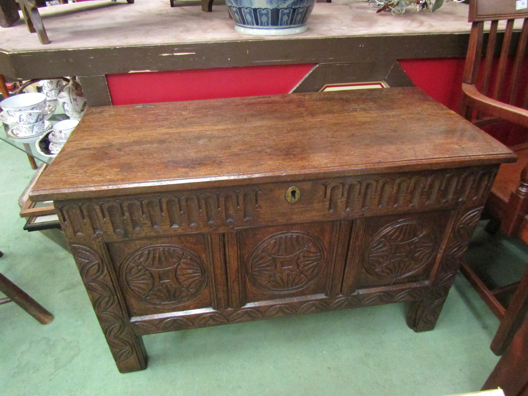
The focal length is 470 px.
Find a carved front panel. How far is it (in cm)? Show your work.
Location: (274, 204)
Edge pixels: (62, 223), (490, 184)
Apparent size = sqrt((490 - 62)^2 + (223 - 184)^2) = 430 px
Physical size: about 98.5 cm
Depth = focal length * physical size / apparent size = 470 * 98.5 / 430 = 107.7 cm
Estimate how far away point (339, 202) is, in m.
1.106
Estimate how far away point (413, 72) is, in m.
1.474
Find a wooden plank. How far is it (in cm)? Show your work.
Location: (259, 142)
Edge pixels: (45, 172), (503, 146)
Apparent size = sqrt((503 - 45)^2 + (172 - 146)^2) = 459 px
Physical size: about 109.9 cm
Depth = focal length * physical size / apparent size = 470 * 109.9 / 459 = 112.5 cm
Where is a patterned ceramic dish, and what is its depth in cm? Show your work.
Location: (29, 138)
Edge pixels: (7, 135), (50, 129)
Apparent size = sqrt((50 - 7)^2 + (135 - 129)^2) = 43 px
Physical size: about 13.7 cm
Depth = focal length * physical size / apparent size = 470 * 13.7 / 43 = 149.7 cm
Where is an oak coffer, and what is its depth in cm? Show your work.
Location: (267, 209)
Edge pixels: (64, 228), (489, 187)
Apparent size = sqrt((489 - 64)^2 + (228 - 187)^2) = 427 px
Physical size: about 104.3 cm
Depth = focal length * physical size / apparent size = 470 * 104.3 / 427 = 114.8 cm
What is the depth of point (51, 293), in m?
1.608
